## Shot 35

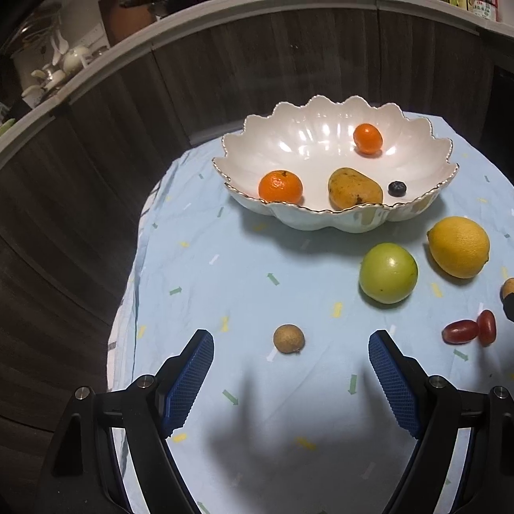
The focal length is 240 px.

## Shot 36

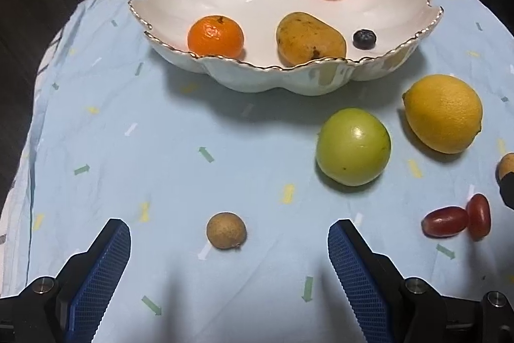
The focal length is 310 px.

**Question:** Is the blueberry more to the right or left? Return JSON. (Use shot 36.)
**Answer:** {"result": "right"}

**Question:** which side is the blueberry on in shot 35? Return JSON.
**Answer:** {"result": "right"}

